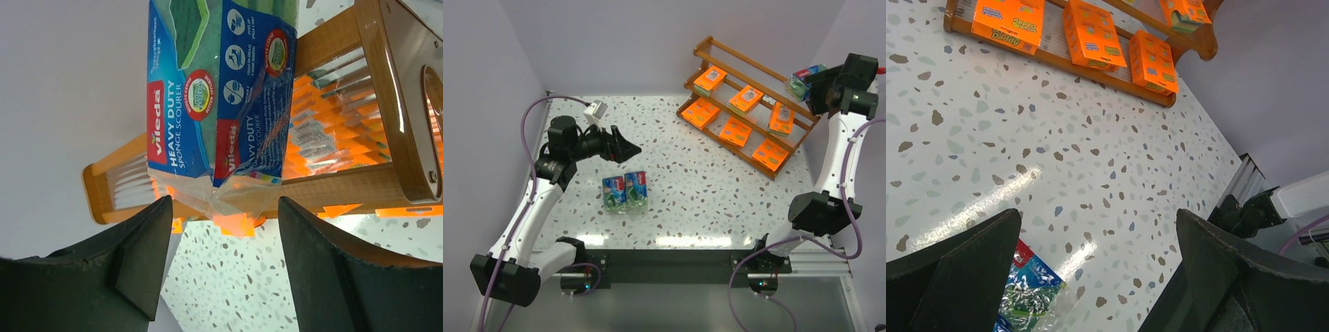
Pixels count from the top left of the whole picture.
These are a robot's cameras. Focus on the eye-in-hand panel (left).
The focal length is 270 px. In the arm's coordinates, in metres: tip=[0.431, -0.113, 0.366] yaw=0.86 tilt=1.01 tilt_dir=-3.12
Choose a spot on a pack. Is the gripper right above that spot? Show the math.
Pack: at (222, 90)
Going straight down, the gripper lands at: (269, 190)
Error right in the picture ~ 0.003 m
Error up in the picture ~ 0.059 m
Picture right, in the arm's axes = (cos(yaw), sin(yaw)) = (cos(0.86), sin(0.86)) = (0.652, 0.758)
Picture up, in the arm's axes = (-sin(yaw), cos(yaw)) = (-0.758, 0.652)
Move = error right * picture right + error up * picture up = 0.003 * (0.652, 0.758) + 0.059 * (-0.758, 0.652) = (-0.043, 0.041) m
New position = tip + move = (0.431, -0.113) + (-0.043, 0.041) = (0.388, -0.072) m
Length of the move = sqrt((-0.043)**2 + 0.041**2) = 0.059 m
Lined up (within 0.02 m)? 0.059 >= 0.02, so no
